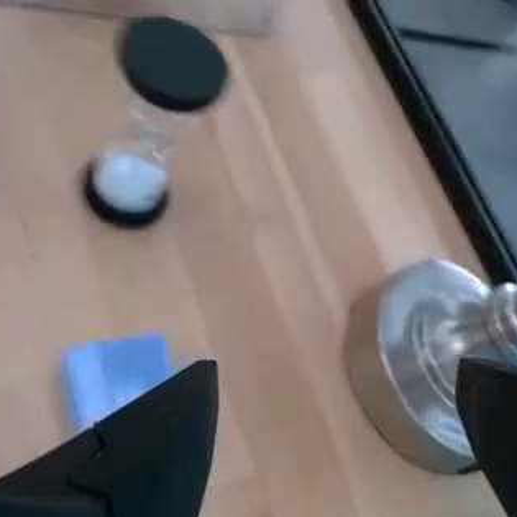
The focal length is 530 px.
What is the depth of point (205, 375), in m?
0.10
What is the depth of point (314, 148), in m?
0.39
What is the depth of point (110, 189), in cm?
27.3
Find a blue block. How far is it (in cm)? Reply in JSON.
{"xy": [112, 368], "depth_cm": 22.4}
